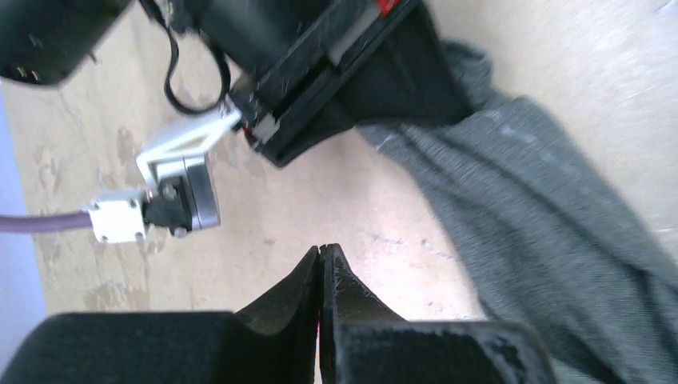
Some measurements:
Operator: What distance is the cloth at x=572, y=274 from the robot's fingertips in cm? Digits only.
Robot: 13.7
